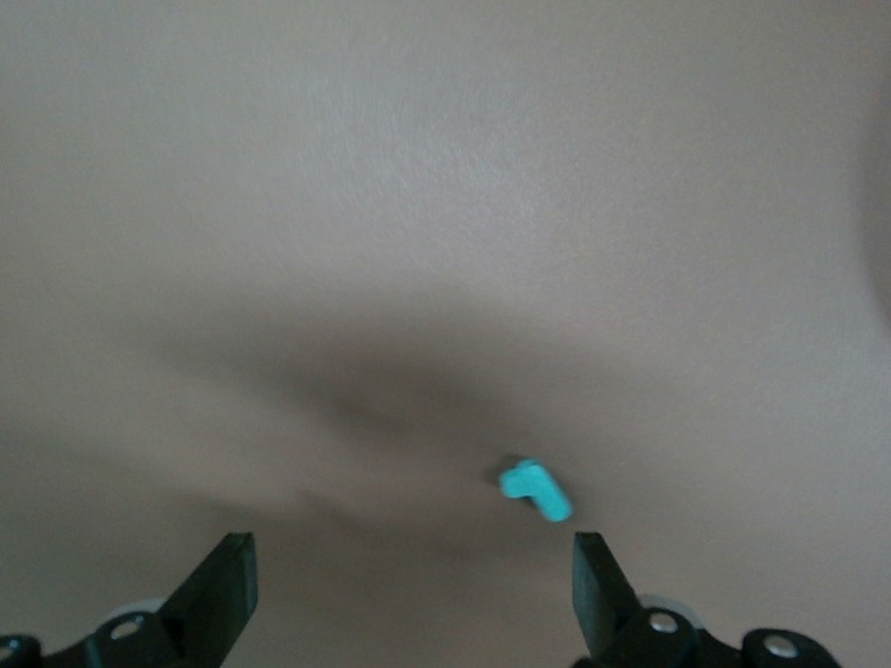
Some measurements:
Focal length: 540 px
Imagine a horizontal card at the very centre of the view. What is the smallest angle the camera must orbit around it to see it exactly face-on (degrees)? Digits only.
8
